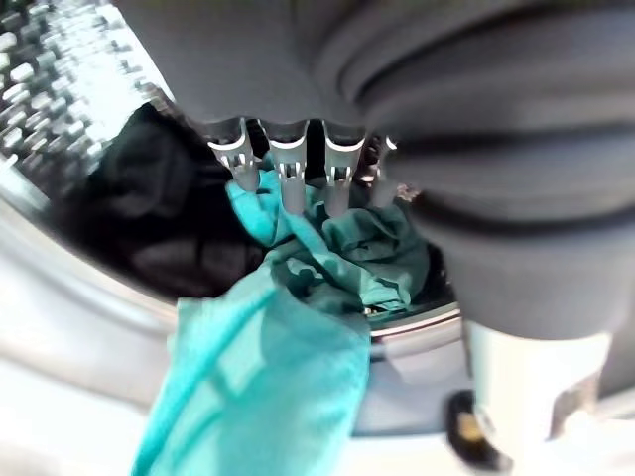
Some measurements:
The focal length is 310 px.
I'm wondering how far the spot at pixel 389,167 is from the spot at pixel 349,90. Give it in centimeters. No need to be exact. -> Roughly 2 centimeters.
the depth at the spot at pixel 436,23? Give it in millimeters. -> It's roughly 46 millimeters from the lens.
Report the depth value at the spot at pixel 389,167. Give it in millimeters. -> The depth is 68 millimeters.
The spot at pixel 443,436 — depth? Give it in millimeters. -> Maybe 164 millimeters.
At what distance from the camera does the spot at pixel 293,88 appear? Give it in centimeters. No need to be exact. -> Looks like 7 centimeters.
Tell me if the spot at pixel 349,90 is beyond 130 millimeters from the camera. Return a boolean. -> false
